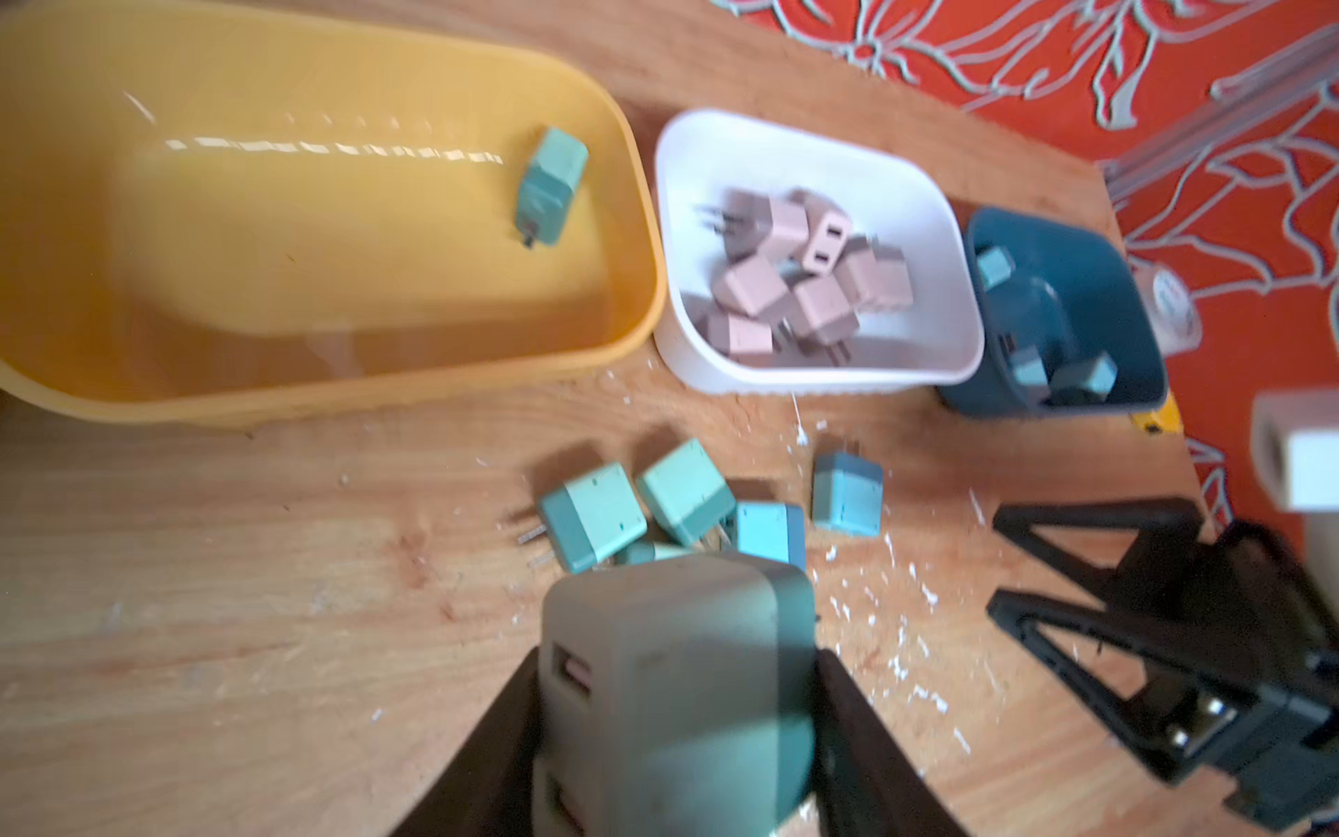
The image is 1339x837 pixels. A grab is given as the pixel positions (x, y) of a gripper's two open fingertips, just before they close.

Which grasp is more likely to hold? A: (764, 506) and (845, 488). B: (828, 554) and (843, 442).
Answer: B

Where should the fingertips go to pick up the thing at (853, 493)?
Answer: [[832, 444], [840, 552]]

